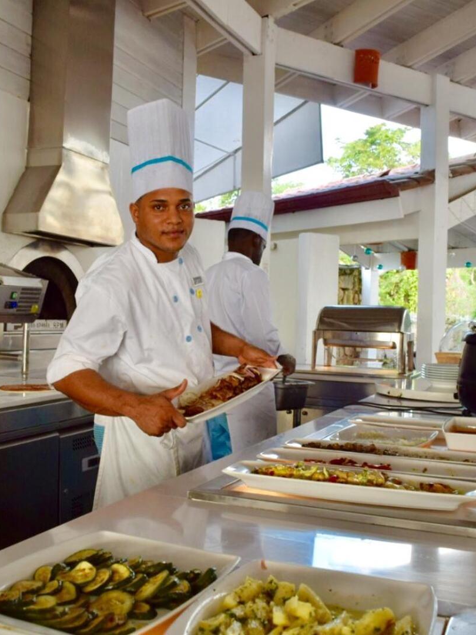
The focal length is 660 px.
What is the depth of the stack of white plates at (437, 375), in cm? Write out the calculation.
Edge pixels: (420, 373), (458, 375)
True span ≈ 21.5 cm
Span in the image = √((458 - 420)² + (375 - 373)²) = 38 px
Depth = focal length · true span / span in the image = 660 · 21.5 / 38 = 373.4 cm
